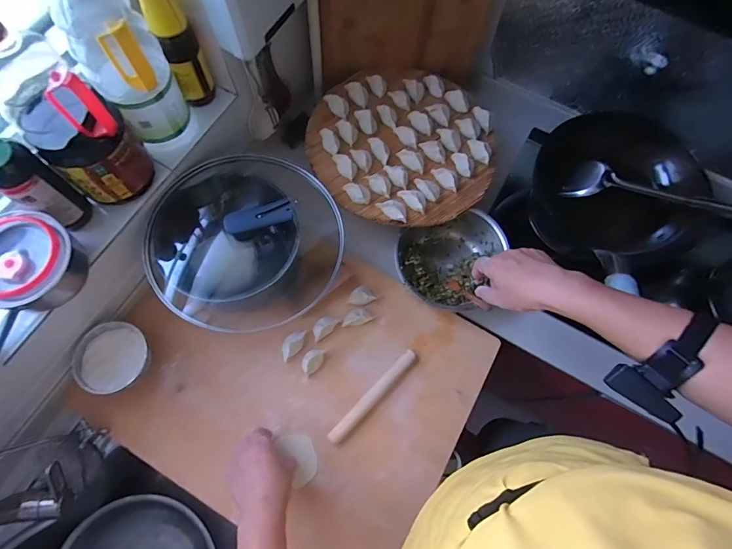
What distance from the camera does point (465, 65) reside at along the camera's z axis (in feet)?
2.855

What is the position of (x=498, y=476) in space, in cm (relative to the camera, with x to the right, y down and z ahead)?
(15.2, 23.2, 45.6)

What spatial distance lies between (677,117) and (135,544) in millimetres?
1499

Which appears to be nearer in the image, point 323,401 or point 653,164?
point 323,401

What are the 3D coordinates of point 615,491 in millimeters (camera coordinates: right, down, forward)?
(210, 183, 335)

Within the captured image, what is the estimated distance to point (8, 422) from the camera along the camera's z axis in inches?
25.26

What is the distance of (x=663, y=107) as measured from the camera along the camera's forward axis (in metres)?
0.904

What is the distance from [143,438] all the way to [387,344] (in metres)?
0.447

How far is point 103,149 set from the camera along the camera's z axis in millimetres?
548

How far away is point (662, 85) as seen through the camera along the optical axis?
0.863m

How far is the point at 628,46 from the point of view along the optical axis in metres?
0.785

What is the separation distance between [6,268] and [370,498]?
24.80 inches

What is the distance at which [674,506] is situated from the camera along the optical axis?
31.2cm

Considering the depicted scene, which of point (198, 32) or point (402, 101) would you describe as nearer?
point (198, 32)

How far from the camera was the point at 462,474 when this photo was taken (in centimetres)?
54.0

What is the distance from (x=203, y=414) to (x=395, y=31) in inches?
32.43

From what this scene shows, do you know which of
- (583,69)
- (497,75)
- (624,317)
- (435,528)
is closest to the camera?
(624,317)

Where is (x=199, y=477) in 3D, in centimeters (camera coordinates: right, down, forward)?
(-27.8, 33.8, 66.5)

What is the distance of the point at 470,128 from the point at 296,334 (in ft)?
1.755

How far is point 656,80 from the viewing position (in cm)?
86.7

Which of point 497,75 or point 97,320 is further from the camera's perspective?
point 497,75

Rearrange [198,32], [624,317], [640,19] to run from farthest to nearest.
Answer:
[640,19], [198,32], [624,317]

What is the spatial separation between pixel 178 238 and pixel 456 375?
0.591m
